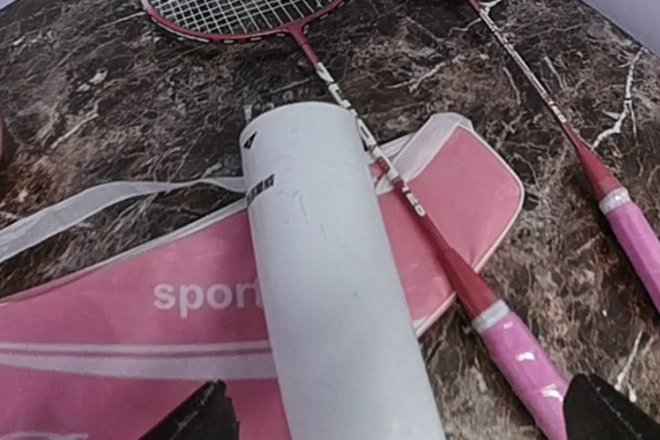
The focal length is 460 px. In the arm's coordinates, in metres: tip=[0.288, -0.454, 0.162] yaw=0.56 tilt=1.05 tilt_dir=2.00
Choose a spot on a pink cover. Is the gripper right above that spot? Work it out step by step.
Pink cover: pixel (84, 362)
Going straight down, the gripper lands at: (356, 424)
Offset right in the picture ≈ -0.137 m
Offset up in the picture ≈ 0.015 m
Picture right, in the arm's axes = (cos(yaw), sin(yaw)) = (cos(0.56), sin(0.56)) = (0.847, 0.531)
Picture up, in the arm's axes = (-sin(yaw), cos(yaw)) = (-0.531, 0.847)
Move = offset right * picture right + offset up * picture up = -0.137 * (0.847, 0.531) + 0.015 * (-0.531, 0.847) = (-0.124, -0.060) m
New position = tip + move = (0.288, -0.454) + (-0.124, -0.060) = (0.164, -0.514) m
Distance to move = sqrt((-0.124)^2 + (-0.060)^2) = 0.138 m
Lined up (within 0.02 m)? 0.138 >= 0.02, so no
